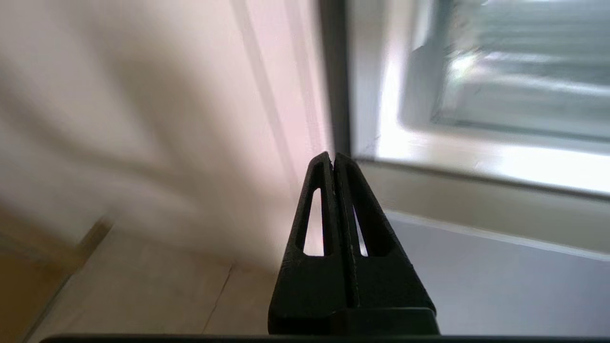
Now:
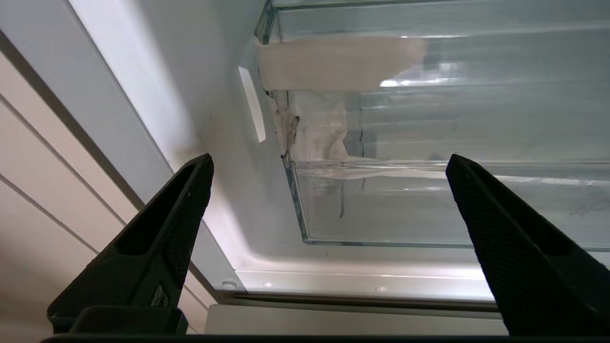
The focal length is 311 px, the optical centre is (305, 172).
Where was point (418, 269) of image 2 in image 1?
[518, 151]
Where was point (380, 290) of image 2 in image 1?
[483, 168]
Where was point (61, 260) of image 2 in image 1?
[247, 133]
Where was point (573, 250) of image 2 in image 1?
on the gripper
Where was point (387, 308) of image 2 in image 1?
[485, 182]
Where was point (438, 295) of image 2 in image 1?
[527, 176]
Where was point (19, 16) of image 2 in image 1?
out of view
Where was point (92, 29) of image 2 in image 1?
out of view
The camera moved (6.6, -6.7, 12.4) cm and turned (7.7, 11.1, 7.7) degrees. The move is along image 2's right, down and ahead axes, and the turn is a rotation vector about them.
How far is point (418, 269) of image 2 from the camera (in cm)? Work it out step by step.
Match in image 1: (518, 151)
Lens distortion: small
Corrected for the turn = (518, 151) rotated by (-7.7, -11.1, -7.7) degrees = (437, 171)
Parallax in y = 171 - 269 = -98 px
Pixels from centre = 171 - 172 = -1 px
Depth = (focal length * move down - pixels from centre * move ahead) / parallax = (311 * (-6.7) - (-1) * 12.4) / (-98) = (-2083.7 - (-12.4)) / (-98) = -2071.3 / (-98) = 21.1 cm
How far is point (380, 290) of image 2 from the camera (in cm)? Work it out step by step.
Match in image 1: (483, 168)
Lens distortion: small
Corrected for the turn = (483, 168) rotated by (-7.7, -11.1, -7.7) degrees = (411, 190)
Parallax in y = 190 - 290 = -100 px
Pixels from centre = 190 - 172 = 18 px
Depth = (focal length * move down - pixels from centre * move ahead) / parallax = (311 * (-6.7) - 18 * 12.4) / (-100) = (-2083.7 - 223.2) / (-100) = -2306.9 / (-100) = 23.1 cm
